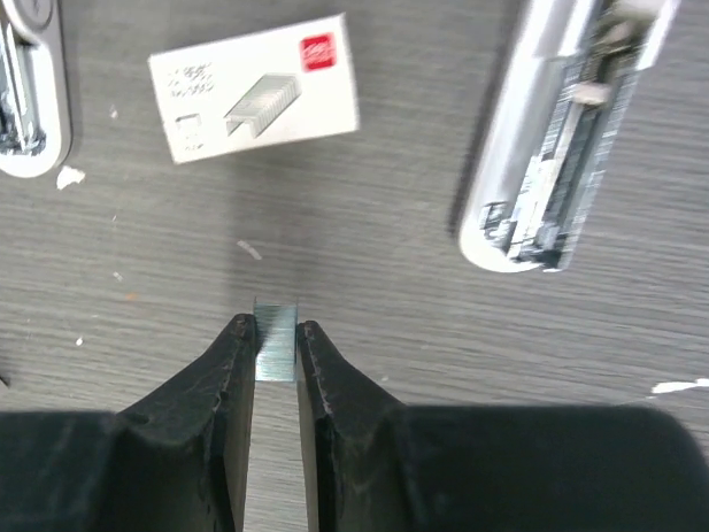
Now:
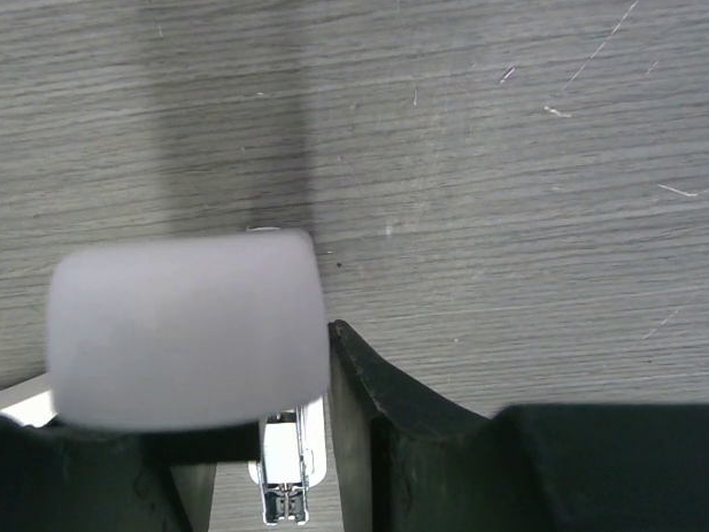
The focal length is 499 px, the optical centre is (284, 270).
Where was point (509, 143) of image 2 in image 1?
out of view
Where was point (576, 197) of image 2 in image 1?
out of view
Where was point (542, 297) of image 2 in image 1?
out of view
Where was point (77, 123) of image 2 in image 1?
out of view
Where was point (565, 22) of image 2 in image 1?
out of view
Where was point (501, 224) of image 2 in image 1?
out of view
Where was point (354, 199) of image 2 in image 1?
out of view
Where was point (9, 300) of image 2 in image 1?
out of view
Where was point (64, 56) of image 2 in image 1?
out of view
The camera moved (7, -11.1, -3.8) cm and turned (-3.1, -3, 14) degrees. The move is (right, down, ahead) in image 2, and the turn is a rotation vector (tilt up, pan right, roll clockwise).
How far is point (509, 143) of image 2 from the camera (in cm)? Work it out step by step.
Match in image 1: out of view, so can't triangulate
Depth ≈ 14.4 cm
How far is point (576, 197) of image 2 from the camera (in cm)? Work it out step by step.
Match in image 1: out of view, so can't triangulate
Depth ≈ 15.0 cm
